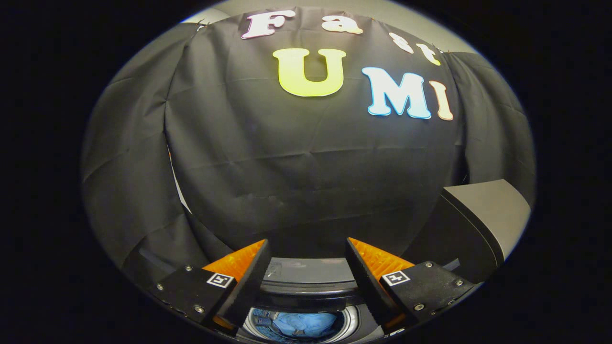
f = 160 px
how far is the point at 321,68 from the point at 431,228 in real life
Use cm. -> 115.1 centimetres
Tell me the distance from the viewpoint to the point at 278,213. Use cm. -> 66.5 centimetres
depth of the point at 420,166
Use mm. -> 660 millimetres
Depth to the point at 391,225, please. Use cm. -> 76.7 centimetres
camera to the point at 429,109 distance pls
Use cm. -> 55.4 centimetres
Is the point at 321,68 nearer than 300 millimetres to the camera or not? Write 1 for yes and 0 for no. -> 0
